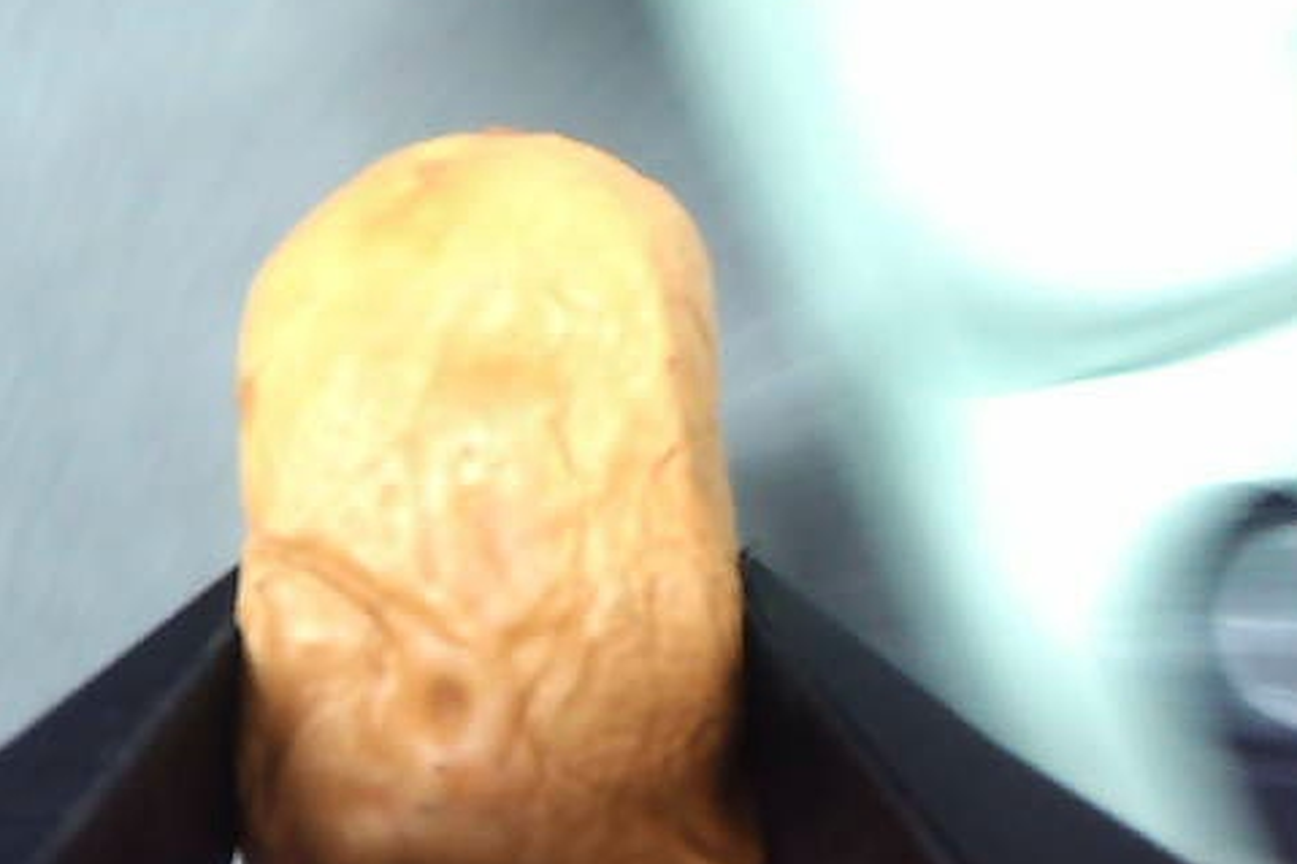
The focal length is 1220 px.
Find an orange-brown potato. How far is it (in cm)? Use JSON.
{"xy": [488, 583], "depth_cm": 9.2}
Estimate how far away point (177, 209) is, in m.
0.258
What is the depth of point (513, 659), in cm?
9.0
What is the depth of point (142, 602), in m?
0.235
